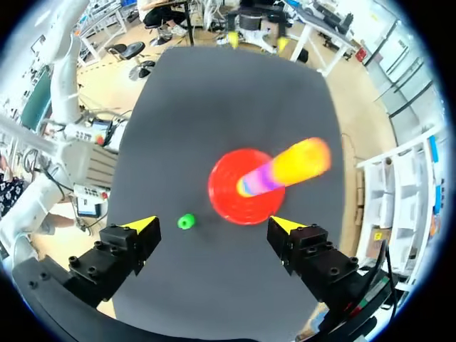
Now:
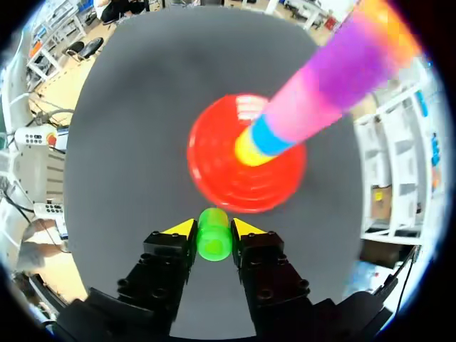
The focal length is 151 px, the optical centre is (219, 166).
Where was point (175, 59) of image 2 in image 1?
[211, 105]
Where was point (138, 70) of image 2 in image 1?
[182, 108]
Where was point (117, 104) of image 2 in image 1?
[165, 132]
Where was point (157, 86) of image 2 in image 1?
[196, 127]
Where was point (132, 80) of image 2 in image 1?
[177, 115]
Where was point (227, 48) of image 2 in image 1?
[250, 101]
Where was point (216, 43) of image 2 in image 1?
[243, 94]
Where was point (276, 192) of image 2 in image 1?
[257, 214]
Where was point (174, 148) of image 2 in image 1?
[201, 174]
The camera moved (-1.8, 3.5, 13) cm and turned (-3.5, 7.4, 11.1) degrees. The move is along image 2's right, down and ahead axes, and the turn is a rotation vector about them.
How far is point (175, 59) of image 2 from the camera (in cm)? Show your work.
Match in image 1: (211, 105)
Lens distortion: too large to triangulate
Depth by eye ≈ 22.8 cm
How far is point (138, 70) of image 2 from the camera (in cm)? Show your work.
Match in image 1: (182, 108)
Lens distortion: too large to triangulate
Depth by eye ≈ 21.9 cm
